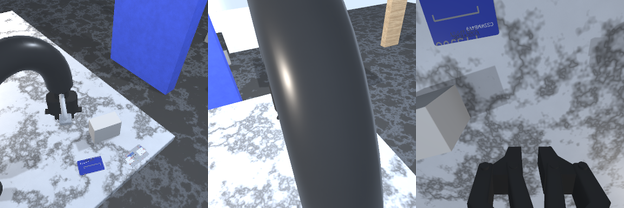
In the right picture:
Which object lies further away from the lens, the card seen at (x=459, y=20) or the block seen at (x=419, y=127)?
card
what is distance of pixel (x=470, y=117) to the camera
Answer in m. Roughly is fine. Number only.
0.23
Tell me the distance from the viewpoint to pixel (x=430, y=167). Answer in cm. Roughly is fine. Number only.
27
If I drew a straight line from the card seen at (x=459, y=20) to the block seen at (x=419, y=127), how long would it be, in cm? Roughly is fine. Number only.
13
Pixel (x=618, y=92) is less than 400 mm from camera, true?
Yes.
